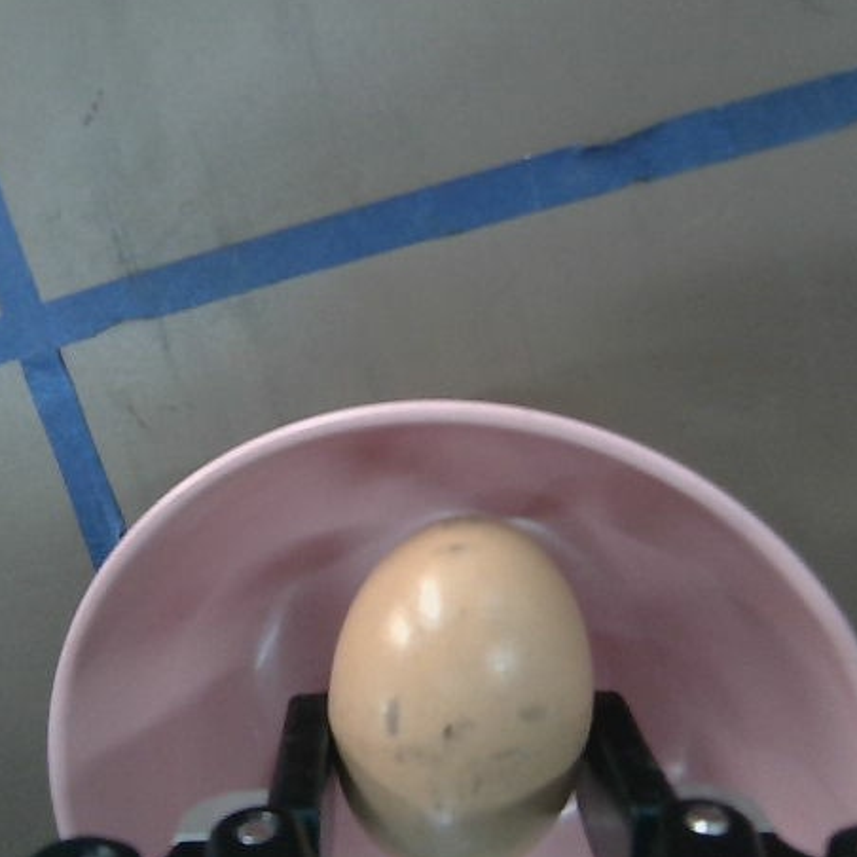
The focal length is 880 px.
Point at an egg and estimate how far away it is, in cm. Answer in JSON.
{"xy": [461, 685], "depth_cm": 12.9}
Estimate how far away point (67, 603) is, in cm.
20.4
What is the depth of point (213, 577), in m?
0.164
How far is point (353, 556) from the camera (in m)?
0.177
